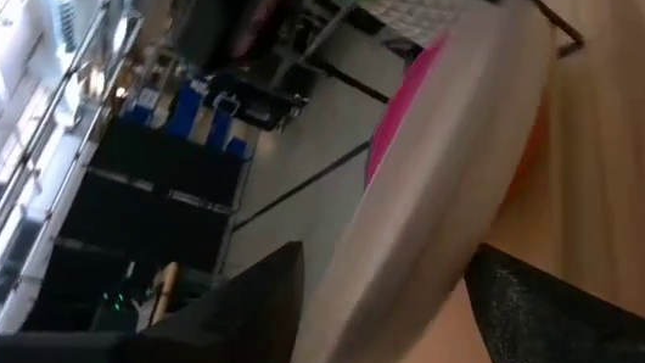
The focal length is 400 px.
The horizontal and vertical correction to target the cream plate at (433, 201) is 0.008 metres to the right and 0.021 metres up.
